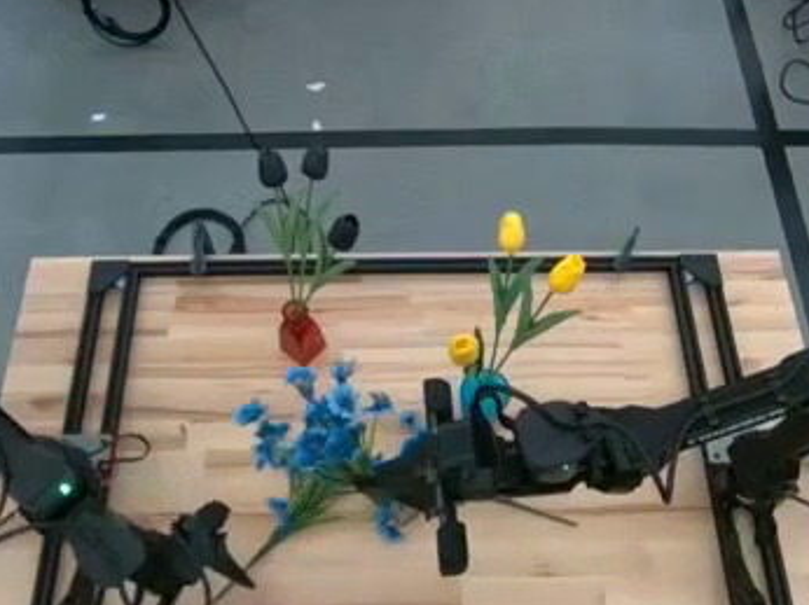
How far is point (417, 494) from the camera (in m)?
0.694
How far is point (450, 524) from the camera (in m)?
0.668
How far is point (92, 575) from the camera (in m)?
0.716
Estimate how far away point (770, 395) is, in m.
0.662
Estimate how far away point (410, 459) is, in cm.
71.5
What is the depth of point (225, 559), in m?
0.868
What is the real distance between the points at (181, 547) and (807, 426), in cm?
67.8
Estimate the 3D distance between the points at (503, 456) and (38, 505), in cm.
47.8
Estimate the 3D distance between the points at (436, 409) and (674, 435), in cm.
22.2
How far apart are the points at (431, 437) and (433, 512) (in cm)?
7.1
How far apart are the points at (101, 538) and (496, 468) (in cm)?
38.7
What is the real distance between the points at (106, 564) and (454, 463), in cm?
35.6
